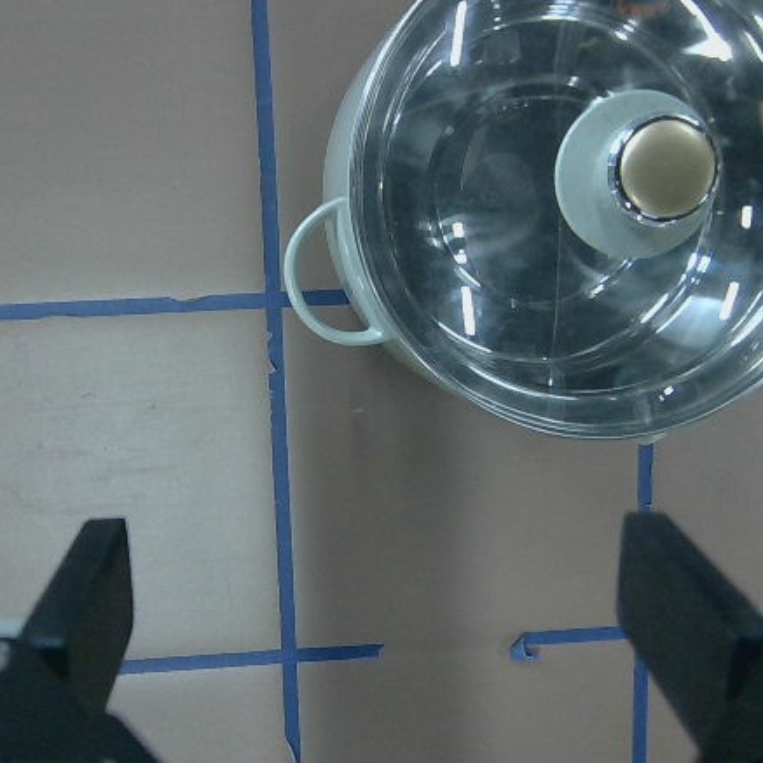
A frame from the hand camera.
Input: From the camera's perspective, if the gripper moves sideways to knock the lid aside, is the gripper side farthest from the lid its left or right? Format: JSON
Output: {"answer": "left"}
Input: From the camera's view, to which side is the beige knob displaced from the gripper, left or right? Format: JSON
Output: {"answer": "right"}
